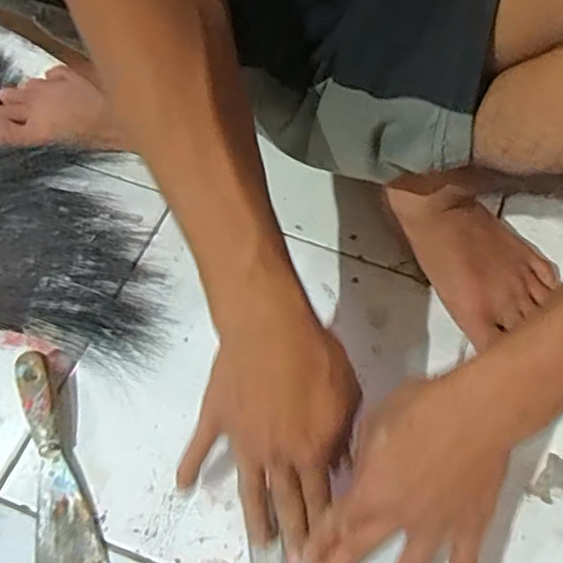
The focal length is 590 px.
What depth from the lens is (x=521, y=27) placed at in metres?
0.237

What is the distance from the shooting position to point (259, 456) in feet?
1.273

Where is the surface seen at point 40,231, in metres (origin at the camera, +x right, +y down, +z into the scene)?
(-0.210, -0.043, 0.526)

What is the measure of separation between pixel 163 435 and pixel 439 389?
22.6 cm

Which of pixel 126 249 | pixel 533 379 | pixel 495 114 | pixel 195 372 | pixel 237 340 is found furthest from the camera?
pixel 126 249

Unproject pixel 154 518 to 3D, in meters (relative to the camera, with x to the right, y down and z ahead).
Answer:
(-0.092, 0.174, 0.427)

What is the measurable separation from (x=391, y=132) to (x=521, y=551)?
317 mm

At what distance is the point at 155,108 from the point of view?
0.316 m

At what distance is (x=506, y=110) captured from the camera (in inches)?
10.43

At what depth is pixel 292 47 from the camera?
0.423 m

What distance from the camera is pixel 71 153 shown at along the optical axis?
570mm

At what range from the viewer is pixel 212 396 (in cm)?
39.2

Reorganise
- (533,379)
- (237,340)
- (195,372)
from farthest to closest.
(195,372) → (237,340) → (533,379)

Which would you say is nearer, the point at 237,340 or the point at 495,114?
the point at 495,114

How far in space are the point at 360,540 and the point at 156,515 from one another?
0.502ft

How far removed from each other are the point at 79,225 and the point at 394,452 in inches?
13.35

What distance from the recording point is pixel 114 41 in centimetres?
31.3

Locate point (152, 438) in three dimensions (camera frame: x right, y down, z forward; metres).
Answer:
(-0.100, 0.123, 0.456)

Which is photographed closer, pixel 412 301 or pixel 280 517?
pixel 280 517

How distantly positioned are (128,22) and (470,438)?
294mm

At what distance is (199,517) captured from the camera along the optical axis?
42.8 cm

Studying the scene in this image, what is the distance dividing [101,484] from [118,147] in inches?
12.58

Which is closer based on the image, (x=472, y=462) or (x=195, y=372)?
(x=472, y=462)
